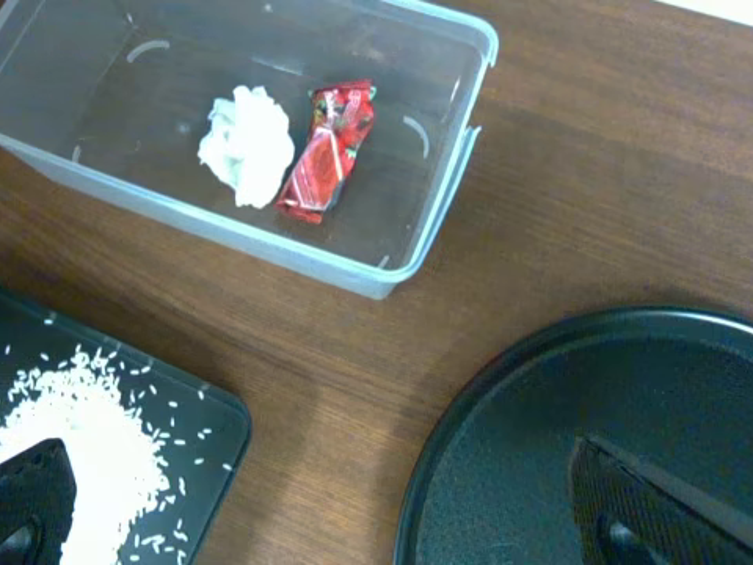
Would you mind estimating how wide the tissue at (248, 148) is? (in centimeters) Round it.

Approximately 7 centimeters.

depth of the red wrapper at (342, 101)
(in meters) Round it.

Approximately 0.39 meters.

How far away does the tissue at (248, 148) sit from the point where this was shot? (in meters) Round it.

Approximately 0.37 meters.

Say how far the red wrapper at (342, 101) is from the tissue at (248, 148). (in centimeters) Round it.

Approximately 8 centimeters.

